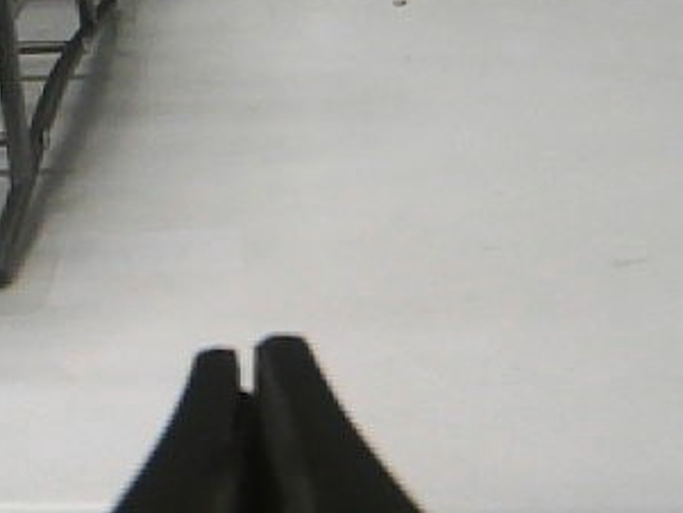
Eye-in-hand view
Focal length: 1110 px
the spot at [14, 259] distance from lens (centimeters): 45.1
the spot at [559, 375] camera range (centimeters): 39.5
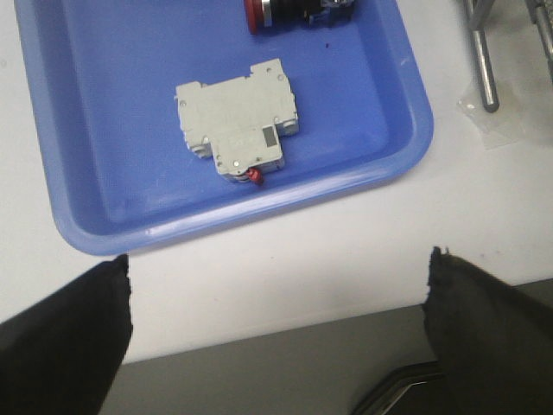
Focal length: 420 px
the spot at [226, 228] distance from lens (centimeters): 30.9
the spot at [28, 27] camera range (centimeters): 30.8
